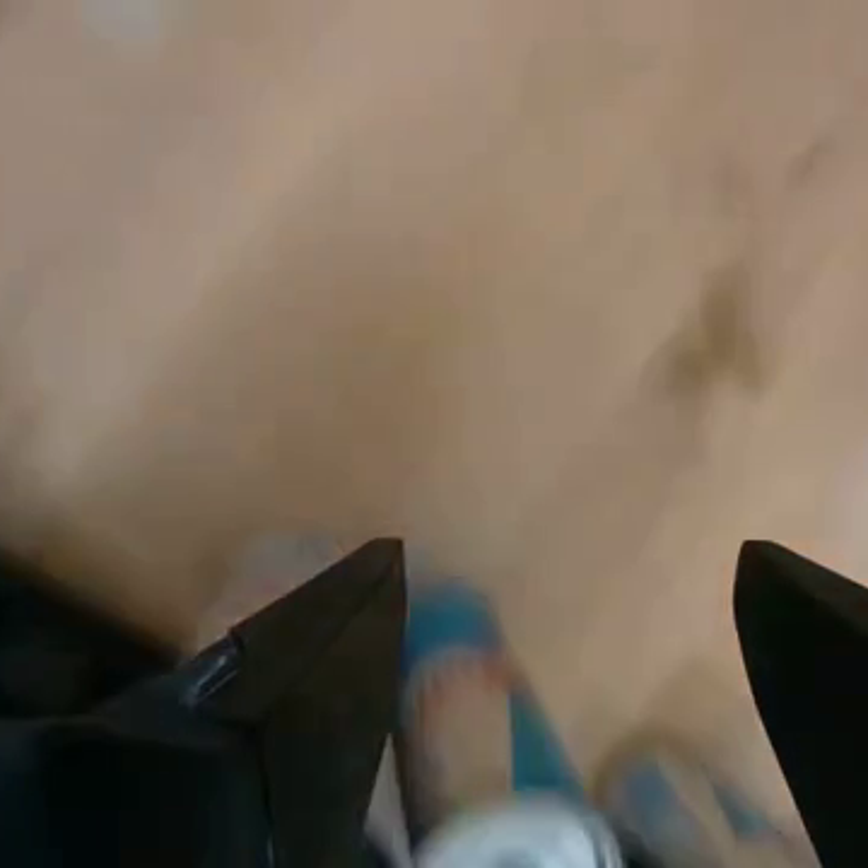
1. How deep is the can at x=481, y=758 relative to the fingertips, in the gripper's pointing direction? A rough figure will do.
approx. 2 in
2. Across and up/down, how far is the can at x=481, y=758 from where the TCP is pointing? A rough figure will do.
left by 0 in and down by 3 in
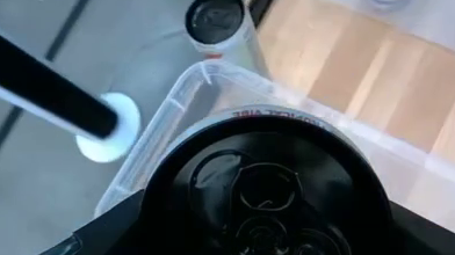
3. How deep is the can at x=219, y=26 relative to the fingertips, in the gripper's pointing direction? A rough figure will do.
approx. 10 in
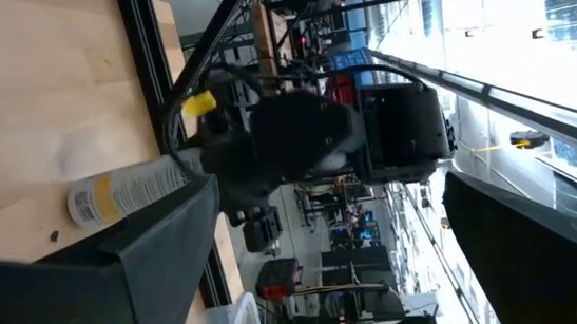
4. How deep is the white can at x=117, y=192 relative to the fingertips, in the gripper's pointing direction? A rough figure will do.
approx. 8 in
